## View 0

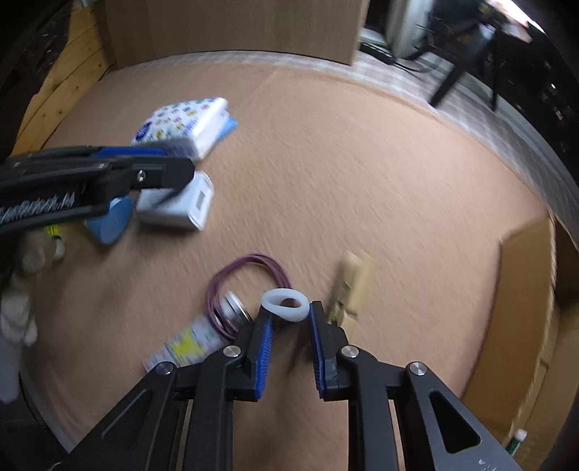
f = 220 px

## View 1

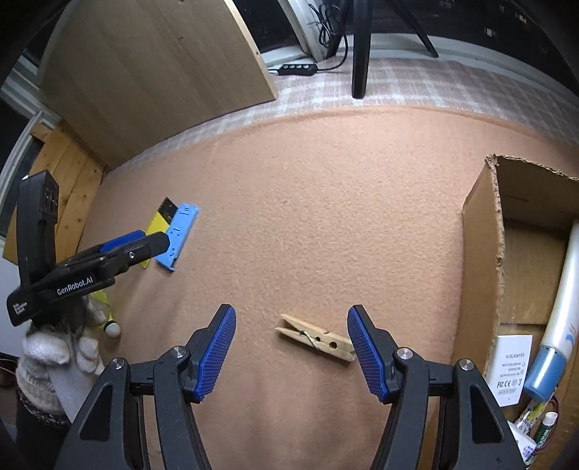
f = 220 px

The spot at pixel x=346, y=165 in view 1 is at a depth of 18.3 cm.
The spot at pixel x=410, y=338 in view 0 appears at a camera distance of 11.8 cm.
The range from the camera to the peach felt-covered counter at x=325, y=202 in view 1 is 18.0 cm.
